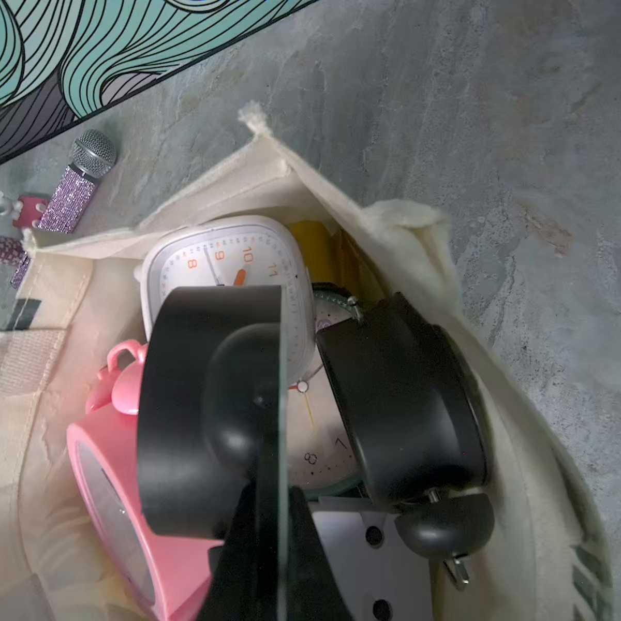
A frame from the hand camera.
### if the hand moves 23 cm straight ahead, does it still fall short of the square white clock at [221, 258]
no

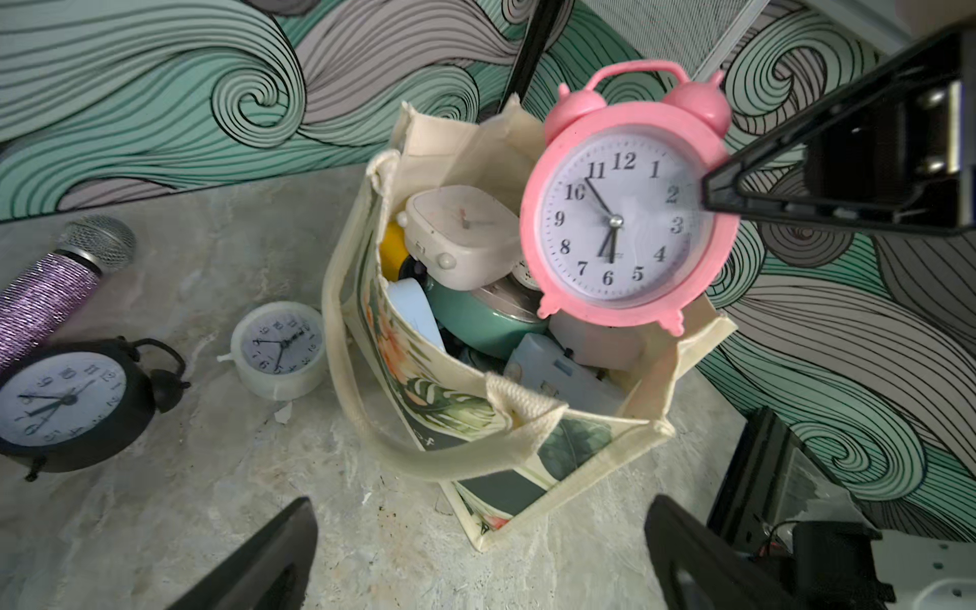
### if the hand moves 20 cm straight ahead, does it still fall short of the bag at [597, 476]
no

